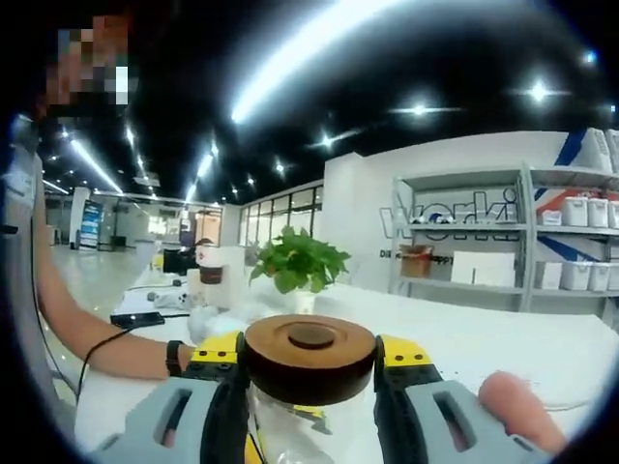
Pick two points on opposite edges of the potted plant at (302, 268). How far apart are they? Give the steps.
True size ≈ 27.7 cm
Edges: (266, 244), (327, 285)
Apparent size = √((327 - 266)² + (285 - 244)²) = 73 px
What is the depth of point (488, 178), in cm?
155.6
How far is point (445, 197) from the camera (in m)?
2.189
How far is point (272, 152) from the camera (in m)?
3.625
